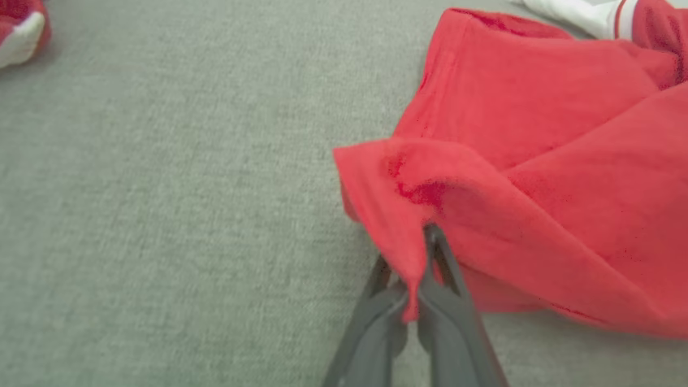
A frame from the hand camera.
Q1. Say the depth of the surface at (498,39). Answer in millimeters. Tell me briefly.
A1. 193 millimetres.

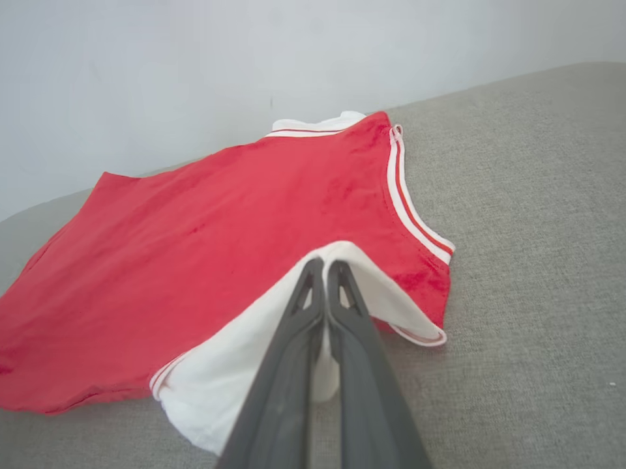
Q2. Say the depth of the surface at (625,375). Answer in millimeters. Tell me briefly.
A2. 128 millimetres.

